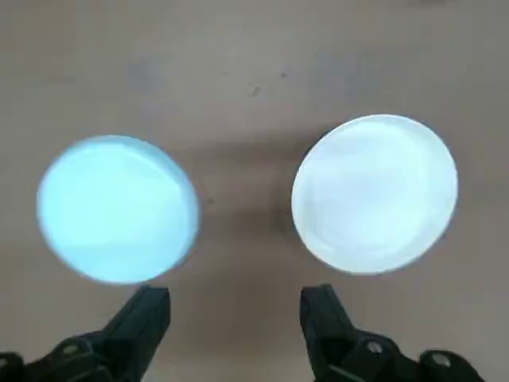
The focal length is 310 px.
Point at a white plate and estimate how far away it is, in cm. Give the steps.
Position in the image: (375, 191)
Edge pixels: (314, 254), (434, 134)
Size in pixels = √((434 - 314)² + (254 - 134)²) = 170 px
Actual size ≈ 18.8 cm
Distance from the camera = focal length × actual size / size in pixels = 310 × 18.8 / 170 = 34.3 cm
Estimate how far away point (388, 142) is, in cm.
34.3
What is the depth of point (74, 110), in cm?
33.4
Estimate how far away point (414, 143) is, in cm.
33.8
